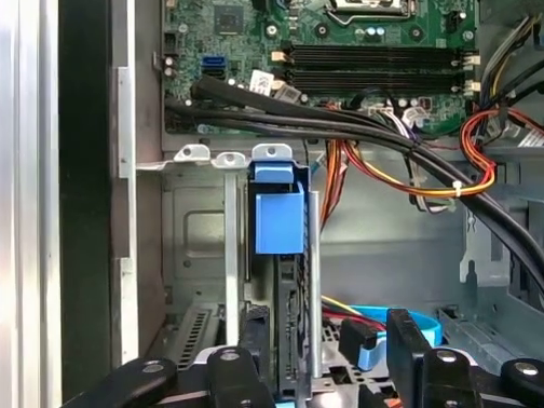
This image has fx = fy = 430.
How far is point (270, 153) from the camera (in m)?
0.186
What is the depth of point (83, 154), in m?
0.162
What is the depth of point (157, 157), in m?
0.303
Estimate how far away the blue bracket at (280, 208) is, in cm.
18.5
